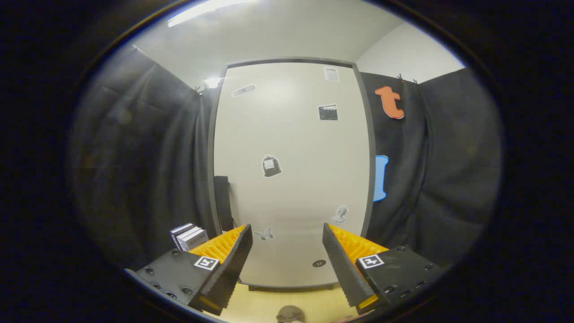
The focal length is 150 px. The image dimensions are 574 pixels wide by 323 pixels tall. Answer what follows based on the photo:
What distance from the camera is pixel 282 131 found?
0.301 metres

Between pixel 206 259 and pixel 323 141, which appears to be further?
pixel 323 141

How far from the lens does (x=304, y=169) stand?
0.997 feet

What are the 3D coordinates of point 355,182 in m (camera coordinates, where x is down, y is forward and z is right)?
(0.040, 0.304, 0.147)

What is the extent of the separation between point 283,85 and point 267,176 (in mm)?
246

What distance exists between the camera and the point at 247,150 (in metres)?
0.302

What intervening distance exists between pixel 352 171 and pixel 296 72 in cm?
31.0

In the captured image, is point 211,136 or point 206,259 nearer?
point 206,259

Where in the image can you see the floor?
[264, 304]

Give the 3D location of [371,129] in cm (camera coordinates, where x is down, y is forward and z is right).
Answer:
(-10.2, 30.0, 19.4)

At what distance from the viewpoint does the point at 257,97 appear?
299mm

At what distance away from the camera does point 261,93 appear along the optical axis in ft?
0.979

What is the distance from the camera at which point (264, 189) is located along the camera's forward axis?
12.03 inches

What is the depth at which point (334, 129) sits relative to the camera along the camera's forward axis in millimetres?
300

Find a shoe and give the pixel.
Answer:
[290, 313]

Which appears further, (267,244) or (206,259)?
(267,244)

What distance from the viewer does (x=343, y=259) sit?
8.1cm

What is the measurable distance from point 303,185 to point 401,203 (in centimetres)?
80.1

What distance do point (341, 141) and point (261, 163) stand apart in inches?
7.08

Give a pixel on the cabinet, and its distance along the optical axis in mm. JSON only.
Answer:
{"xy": [292, 179], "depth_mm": 305}
